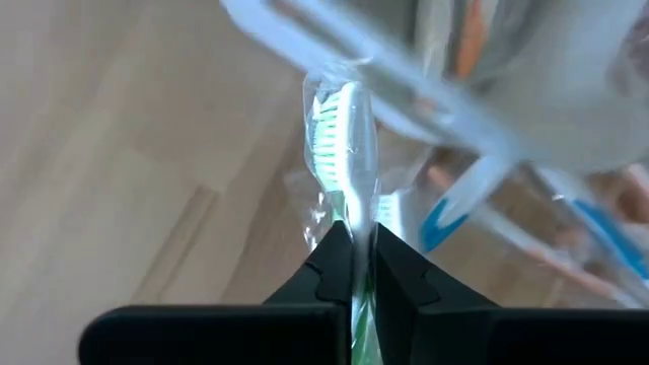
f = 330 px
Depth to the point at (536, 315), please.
Depth: 3.4 centimeters.
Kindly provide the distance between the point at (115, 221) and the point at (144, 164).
About 2.6 centimeters apart.
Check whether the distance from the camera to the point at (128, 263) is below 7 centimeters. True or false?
False
